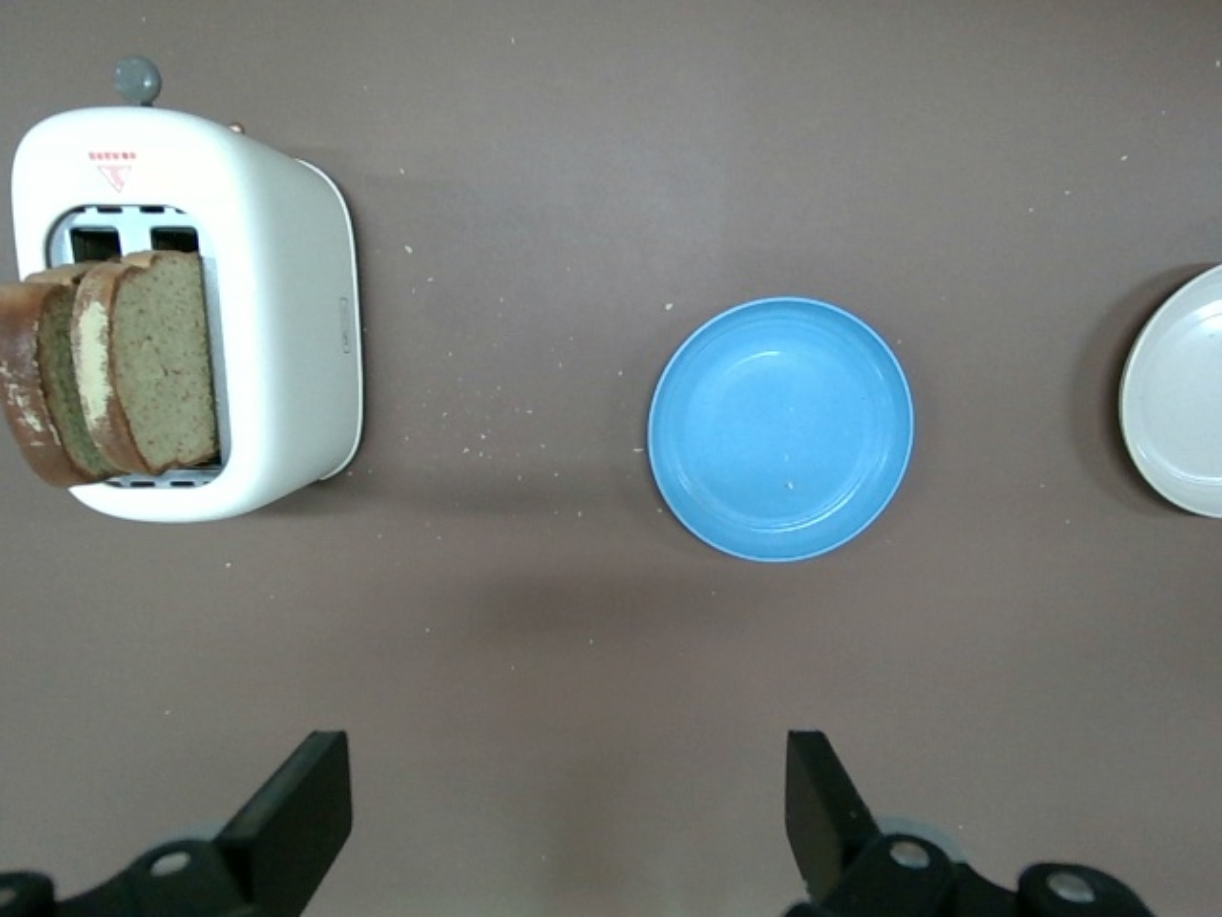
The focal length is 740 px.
To slide the toaster away from the centre of the photo, which side of it should you push on, left or right?
right

Of the right or left border of the picture, which does the toaster sit nearer to?
left

